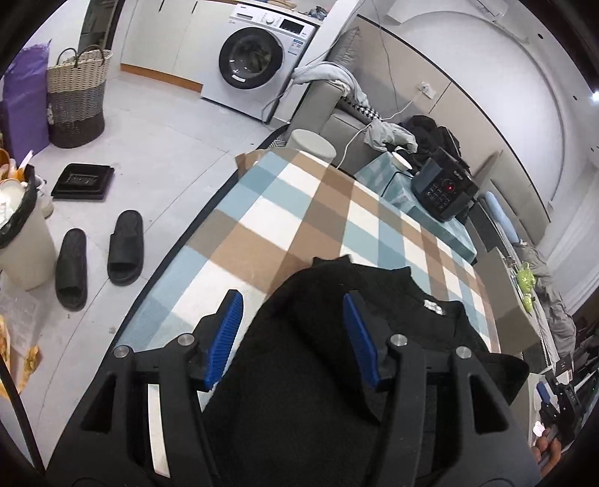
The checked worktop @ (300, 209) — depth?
32.1 centimeters.
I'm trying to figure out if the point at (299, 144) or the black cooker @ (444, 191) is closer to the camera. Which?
The black cooker @ (444, 191).
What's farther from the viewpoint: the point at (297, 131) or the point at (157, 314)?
The point at (297, 131).
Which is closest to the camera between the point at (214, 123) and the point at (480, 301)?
The point at (480, 301).
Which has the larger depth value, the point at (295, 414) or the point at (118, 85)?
The point at (118, 85).
